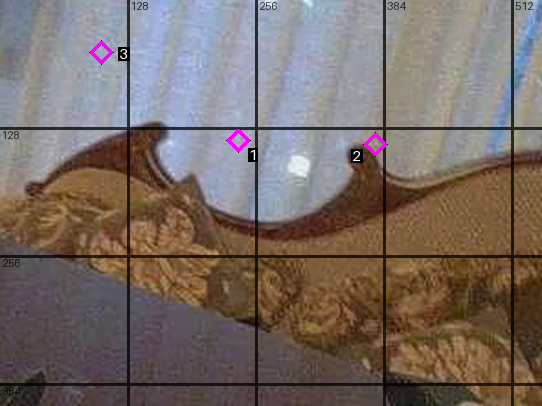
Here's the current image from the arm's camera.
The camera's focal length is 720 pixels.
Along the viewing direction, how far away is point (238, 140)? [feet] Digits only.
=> 8.5
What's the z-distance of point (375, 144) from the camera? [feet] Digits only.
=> 8.1
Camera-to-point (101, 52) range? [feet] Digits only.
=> 8.8
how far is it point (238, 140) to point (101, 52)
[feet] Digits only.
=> 2.1
